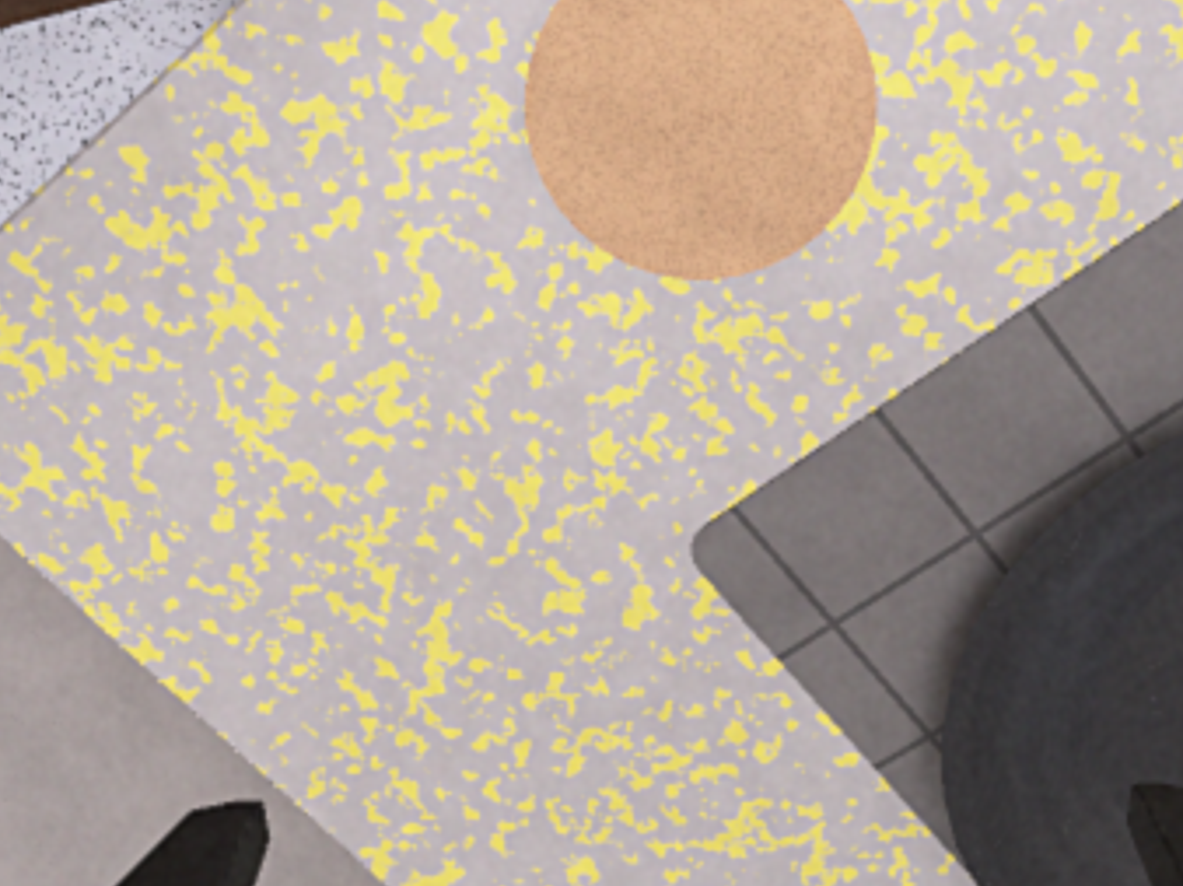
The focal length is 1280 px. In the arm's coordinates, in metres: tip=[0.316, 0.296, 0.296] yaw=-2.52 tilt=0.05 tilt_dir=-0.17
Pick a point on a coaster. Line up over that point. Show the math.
Coaster: at (701, 103)
Going straight down, the gripper lands at: (713, 114)
Gap right in the image ≈ -0.003 m
Gap up in the image ≈ 0.002 m
Image right, in the arm's axes = (cos(yaw), sin(yaw)) = (cos(-2.52), sin(-2.52)) = (-0.813, -0.582)
Image up, in the arm's axes = (-sin(yaw), cos(yaw)) = (0.582, -0.813)
Move = gap right * image right + gap up * image up = -0.003 * (-0.813, -0.582) + 0.002 * (0.582, -0.813) = (0.004, 0.000) m
Goal = tip + move = (0.316, 0.296) + (0.004, 0.000) = (0.320, 0.296) m
Length of the move = sqrt(0.004^2 + 0.000^2) = 0.004 m
Lined up already (within 0.02 m)? 0.004 < 0.02, so yes
